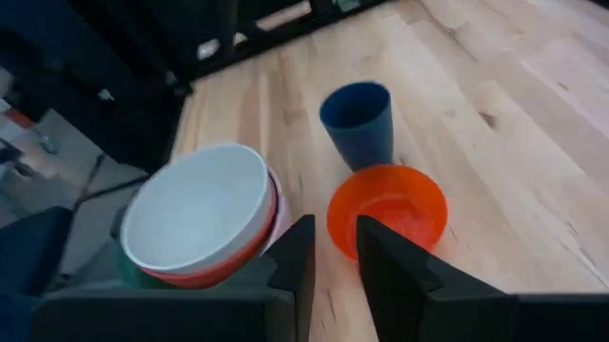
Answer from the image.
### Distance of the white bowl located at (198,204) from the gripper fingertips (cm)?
Around 28.5cm.

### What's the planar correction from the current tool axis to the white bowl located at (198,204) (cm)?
Left 13.6cm, down 10.4cm.

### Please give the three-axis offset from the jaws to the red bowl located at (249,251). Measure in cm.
Left 6.0cm, down 10.2cm, forward 13.2cm.

